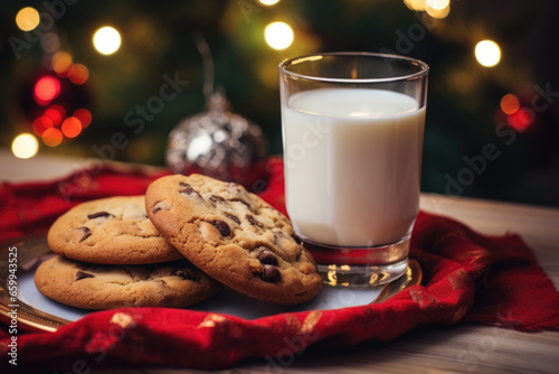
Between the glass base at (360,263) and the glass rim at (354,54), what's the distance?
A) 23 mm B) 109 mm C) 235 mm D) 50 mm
B
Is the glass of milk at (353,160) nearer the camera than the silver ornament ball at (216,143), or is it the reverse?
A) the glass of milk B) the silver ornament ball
A
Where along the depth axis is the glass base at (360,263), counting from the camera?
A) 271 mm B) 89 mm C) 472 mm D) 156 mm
C
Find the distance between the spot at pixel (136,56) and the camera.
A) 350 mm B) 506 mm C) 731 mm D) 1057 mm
C
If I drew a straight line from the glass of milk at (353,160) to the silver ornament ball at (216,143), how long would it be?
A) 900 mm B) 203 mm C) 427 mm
B
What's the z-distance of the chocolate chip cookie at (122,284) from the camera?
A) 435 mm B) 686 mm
A
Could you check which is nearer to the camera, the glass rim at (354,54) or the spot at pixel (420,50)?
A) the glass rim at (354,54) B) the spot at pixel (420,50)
A
